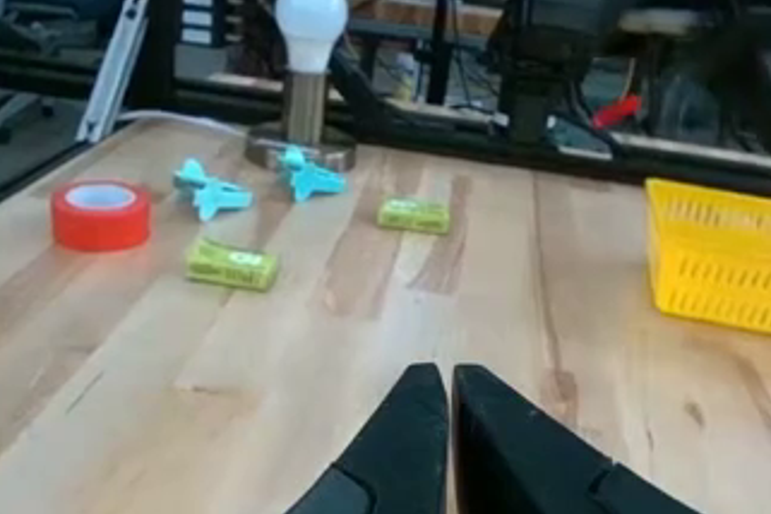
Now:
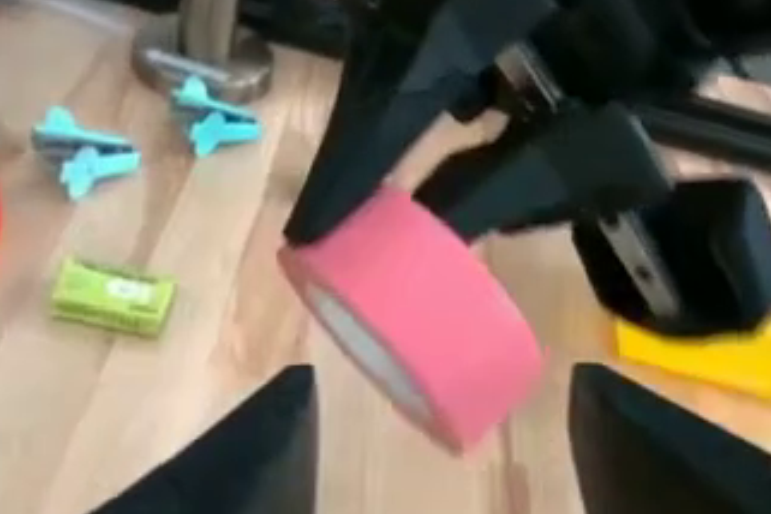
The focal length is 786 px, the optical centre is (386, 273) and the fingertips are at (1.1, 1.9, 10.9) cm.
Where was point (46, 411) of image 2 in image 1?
[183, 325]
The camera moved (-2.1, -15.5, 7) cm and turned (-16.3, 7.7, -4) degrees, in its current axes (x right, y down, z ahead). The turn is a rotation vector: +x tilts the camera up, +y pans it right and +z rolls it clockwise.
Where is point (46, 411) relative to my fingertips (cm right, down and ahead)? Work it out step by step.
Same point in image 1: (183, 325)
Lens distortion: small
With the camera's turn undone = (183, 325) rotated by (16.3, -7.7, 4) degrees = (63, 76)
Shift in y = 76 - 411 = -335 px
Pixels from centre = 76 - 273 = -197 px
Depth = (focal length · move down - pixels from centre · move ahead) / shift = (786 · (-15.5) - (-197) · 7) / (-335) = (-12183 - (-1379)) / (-335) = -10804 / (-335) = 32.3 cm
Right of the camera = (x - centre x) · depth / focal length = (46 - 386) · 32.3 / 786 = -14.0 cm
Down from the camera = (y - centre y) · depth / focal length = (411 - 273) · 32.3 / 786 = 5.7 cm
Offset = (right, down, depth) - fingertips = (-14.0, 5.7, 32.3) - (1.1, 1.9, 10.9) = (-15.1, 3.8, 21.4) cm
Between the fingers? no
